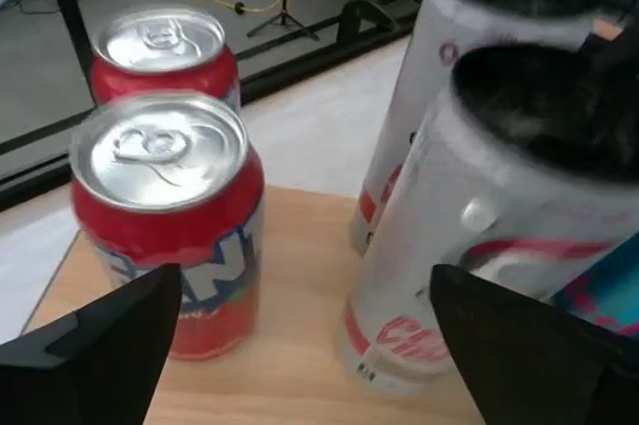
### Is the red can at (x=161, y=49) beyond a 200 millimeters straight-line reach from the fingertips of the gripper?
no

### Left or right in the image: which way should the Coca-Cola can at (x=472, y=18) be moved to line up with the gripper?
left

